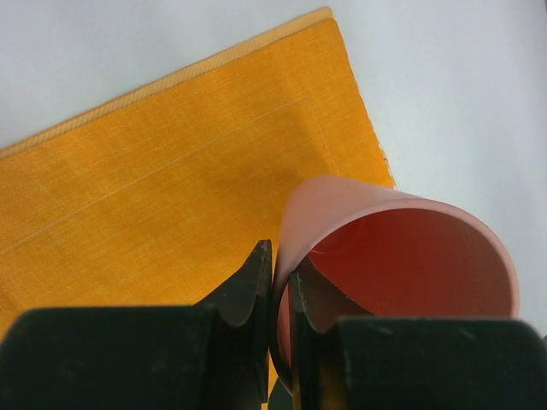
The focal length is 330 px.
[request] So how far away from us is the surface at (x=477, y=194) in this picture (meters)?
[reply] Close to 0.34 meters.
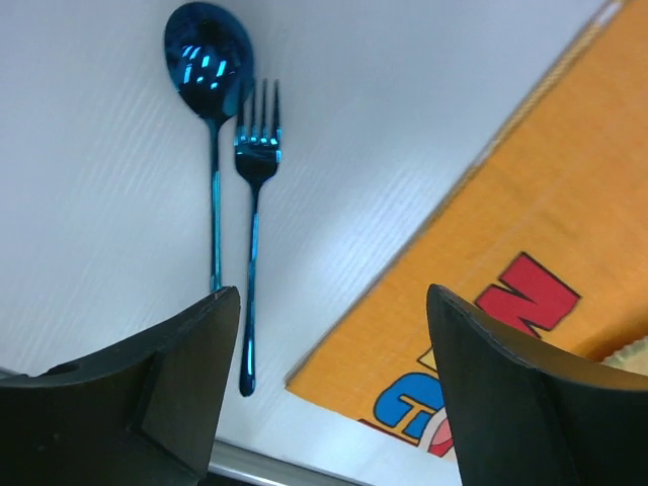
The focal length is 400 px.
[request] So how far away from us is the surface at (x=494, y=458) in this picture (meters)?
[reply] Close to 0.09 meters.
